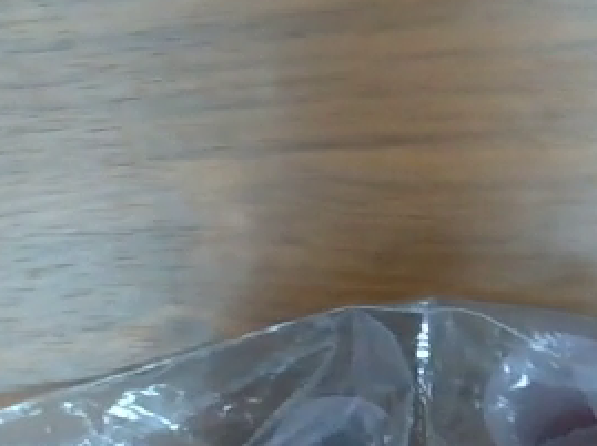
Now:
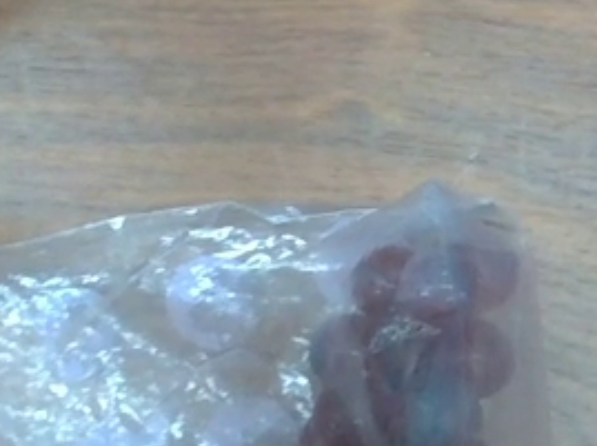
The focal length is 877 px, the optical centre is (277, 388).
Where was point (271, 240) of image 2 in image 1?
out of view
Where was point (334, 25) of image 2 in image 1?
[139, 219]
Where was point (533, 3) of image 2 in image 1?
[428, 147]
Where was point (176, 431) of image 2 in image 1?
out of view
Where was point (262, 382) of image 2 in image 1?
out of view
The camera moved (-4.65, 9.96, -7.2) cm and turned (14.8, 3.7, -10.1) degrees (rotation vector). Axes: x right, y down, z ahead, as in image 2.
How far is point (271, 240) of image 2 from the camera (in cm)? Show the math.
Same point in image 1: out of view, so can't triangulate
Depth ~ 23.5 cm
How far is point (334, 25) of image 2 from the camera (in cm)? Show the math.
Same point in image 1: (139, 219)
Lens distortion: small
Without the rotation = (139, 219) rotated by (-14.8, -3.7, 10.1) degrees = (95, 420)
Parallax in y = 420 - 25 = 395 px
Pixels from centre = 420 - 388 = 32 px
Depth = (focal length * move down - pixels from centre * move ahead) / parallax = (877 * 9.96 - 32 * (-7.2)) / 395 = (8734.92 - (-230.4)) / 395 = 8965.32 / 395 = 22.7 cm
